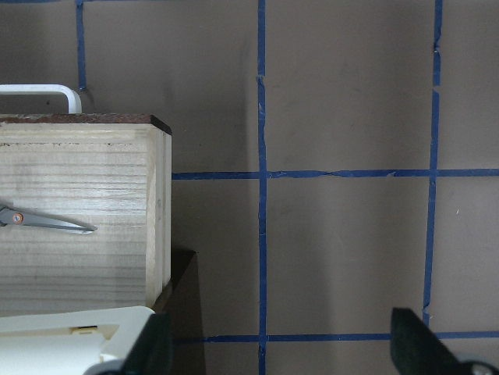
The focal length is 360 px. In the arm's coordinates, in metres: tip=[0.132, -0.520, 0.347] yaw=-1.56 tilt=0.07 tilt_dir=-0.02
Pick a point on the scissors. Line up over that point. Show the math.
Scissors: at (11, 215)
Going straight down, the gripper lands at: (260, 218)
Error right in the picture ≈ -0.273 m
Error up in the picture ≈ 0.024 m
Picture right, in the arm's axes = (cos(yaw), sin(yaw)) = (cos(-1.56), sin(-1.56)) = (0.011, -1.000)
Picture up, in the arm's axes = (-sin(yaw), cos(yaw)) = (1.000, 0.011)
Move = error right × picture right + error up × picture up = -0.273 × (0.011, -1.000) + 0.024 × (1.000, 0.011) = (0.021, 0.273) m
Target = tip + move = (0.132, -0.520) + (0.021, 0.273) = (0.153, -0.247) m
Distance to move = √(0.021² + 0.273²) = 0.274 m
Lined up already (within 0.02 m)? 0.274 ≥ 0.02, so no
